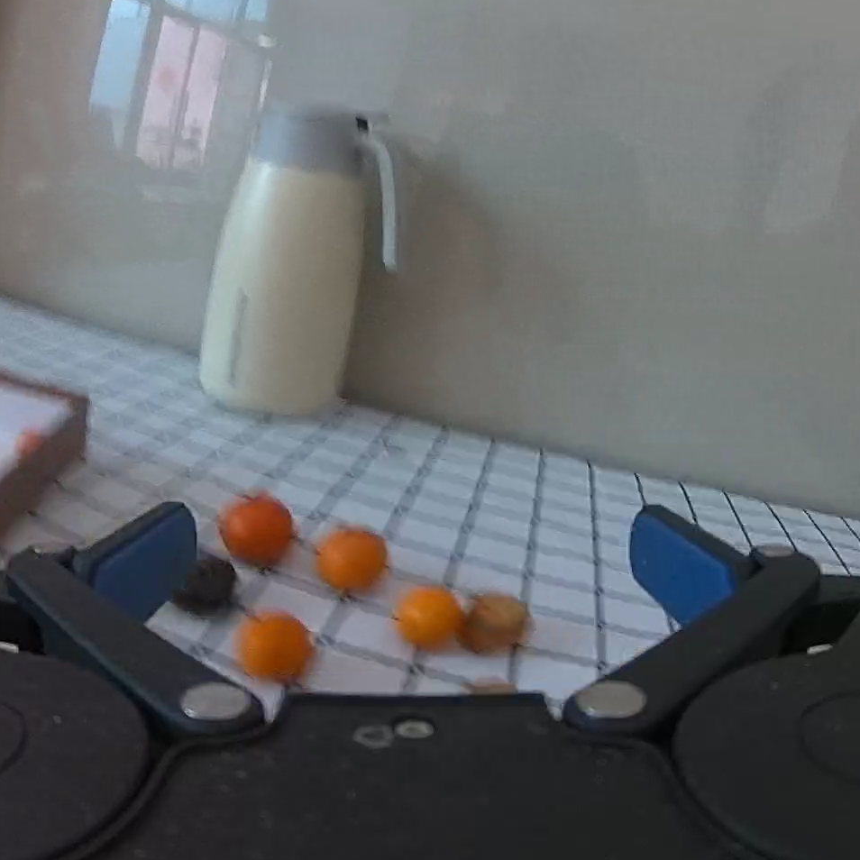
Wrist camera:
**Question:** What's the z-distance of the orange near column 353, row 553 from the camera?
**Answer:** Around 35.2 cm.

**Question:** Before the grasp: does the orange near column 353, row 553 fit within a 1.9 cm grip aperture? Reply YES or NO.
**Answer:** NO

